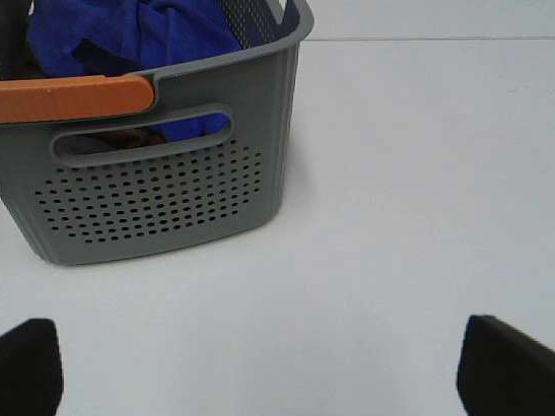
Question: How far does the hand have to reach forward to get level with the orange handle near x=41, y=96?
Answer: Approximately 0.197 m.

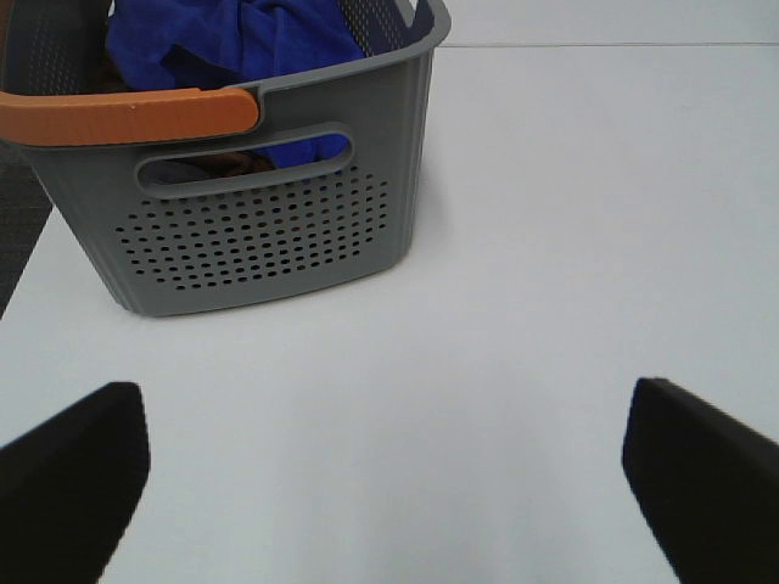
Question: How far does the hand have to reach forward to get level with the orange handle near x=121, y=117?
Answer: Approximately 0.198 m.

